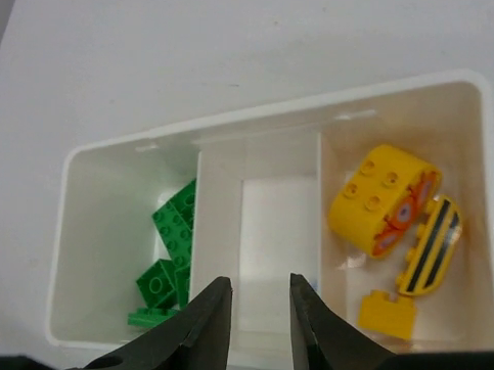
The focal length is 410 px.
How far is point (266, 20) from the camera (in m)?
0.36
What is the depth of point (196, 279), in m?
0.26
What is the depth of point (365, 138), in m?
0.24
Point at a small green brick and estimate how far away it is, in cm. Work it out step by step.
Pixel: (154, 283)
Edges: (154, 263), (156, 307)
Span in pixels = sqrt((156 - 154)^2 + (307 - 263)^2) = 44 px
Actual span: about 3.5 cm
Distance = focal length * actual span / span in pixels = 410 * 3.5 / 44 = 32.6 cm
